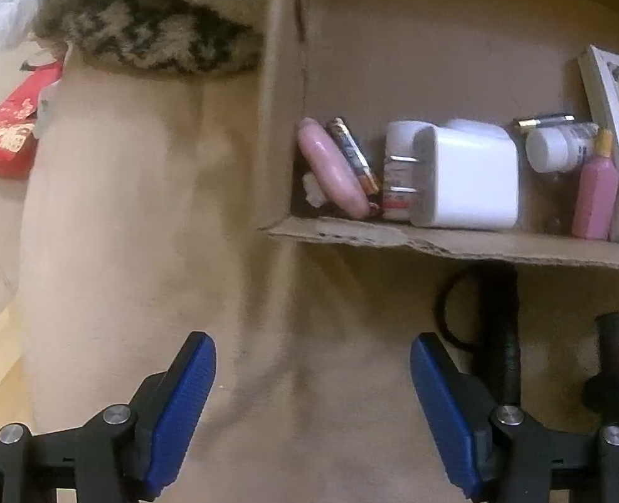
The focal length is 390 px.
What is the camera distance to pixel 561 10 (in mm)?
176

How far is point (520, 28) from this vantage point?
18.0 centimetres

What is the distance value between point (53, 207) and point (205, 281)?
0.108m

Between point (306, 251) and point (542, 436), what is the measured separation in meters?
0.132

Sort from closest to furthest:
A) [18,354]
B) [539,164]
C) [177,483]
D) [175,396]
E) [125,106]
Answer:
[175,396] < [177,483] < [539,164] < [125,106] < [18,354]

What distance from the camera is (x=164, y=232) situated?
0.181 meters

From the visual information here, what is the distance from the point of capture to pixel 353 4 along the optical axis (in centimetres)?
18.2

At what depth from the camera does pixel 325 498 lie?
0.149 m

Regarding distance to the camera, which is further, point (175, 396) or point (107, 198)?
point (107, 198)

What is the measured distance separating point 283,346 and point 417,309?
2.52 inches

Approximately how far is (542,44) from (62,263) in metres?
0.308

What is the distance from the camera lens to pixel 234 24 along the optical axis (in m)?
0.179

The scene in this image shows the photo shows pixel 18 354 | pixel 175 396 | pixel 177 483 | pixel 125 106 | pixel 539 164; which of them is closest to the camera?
pixel 175 396

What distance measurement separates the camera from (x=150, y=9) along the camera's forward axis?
0.172 metres

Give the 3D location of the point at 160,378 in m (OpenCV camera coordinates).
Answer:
(-0.038, 0.033, 0.090)

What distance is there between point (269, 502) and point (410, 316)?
10.9cm

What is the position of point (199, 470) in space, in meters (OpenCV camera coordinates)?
(-0.051, 0.101, 0.152)

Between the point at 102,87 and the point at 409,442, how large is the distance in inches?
10.59

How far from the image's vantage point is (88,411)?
0.515 ft

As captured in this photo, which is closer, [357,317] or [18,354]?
[357,317]

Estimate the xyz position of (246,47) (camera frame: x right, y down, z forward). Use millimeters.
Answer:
(-36, -113, 192)

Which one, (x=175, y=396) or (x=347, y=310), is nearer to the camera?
(x=175, y=396)

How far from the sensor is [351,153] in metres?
0.179
